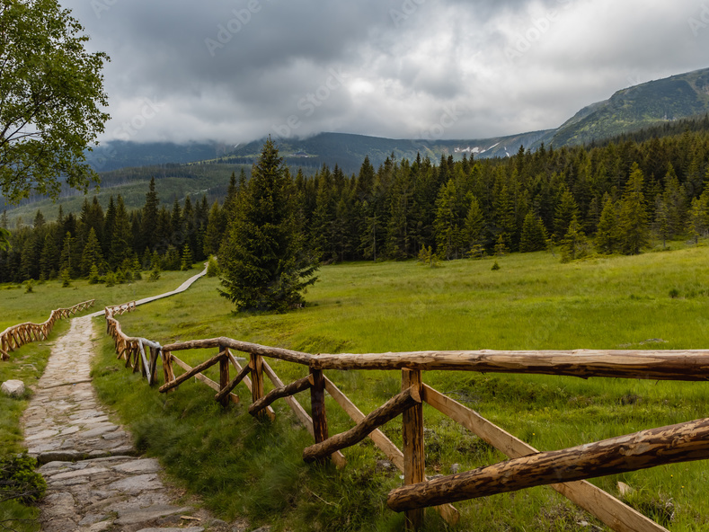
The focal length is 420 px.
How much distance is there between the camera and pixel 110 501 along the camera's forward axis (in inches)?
233

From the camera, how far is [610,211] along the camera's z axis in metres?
57.8

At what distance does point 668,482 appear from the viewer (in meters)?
4.05

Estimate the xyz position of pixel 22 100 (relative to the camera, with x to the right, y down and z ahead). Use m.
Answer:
(-7.28, -3.62, 9.01)

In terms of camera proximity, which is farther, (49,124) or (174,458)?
(49,124)

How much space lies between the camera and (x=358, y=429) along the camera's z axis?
4445 mm

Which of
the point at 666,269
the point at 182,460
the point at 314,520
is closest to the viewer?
the point at 314,520

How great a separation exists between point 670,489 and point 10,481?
7.72 metres

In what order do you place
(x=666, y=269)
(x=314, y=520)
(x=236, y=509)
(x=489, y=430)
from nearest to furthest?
(x=489, y=430)
(x=314, y=520)
(x=236, y=509)
(x=666, y=269)

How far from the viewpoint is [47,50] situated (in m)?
9.11

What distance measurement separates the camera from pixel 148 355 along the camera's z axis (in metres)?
16.3

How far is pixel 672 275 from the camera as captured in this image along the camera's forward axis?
20.6 m

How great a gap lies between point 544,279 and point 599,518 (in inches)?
995

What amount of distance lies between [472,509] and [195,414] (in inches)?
255

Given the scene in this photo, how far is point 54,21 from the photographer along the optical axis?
9.27 m

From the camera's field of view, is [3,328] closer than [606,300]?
No

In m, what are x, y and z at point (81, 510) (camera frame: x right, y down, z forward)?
(-3.77, 3.38, 5.68)

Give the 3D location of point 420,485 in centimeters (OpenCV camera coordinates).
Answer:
(57, 190, 361)

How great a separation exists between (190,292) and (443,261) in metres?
36.4

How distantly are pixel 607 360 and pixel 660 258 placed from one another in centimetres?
3650

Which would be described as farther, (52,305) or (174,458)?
(52,305)

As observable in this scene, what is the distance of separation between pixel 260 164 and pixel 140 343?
16.8m

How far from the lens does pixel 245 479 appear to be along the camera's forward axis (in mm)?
5887
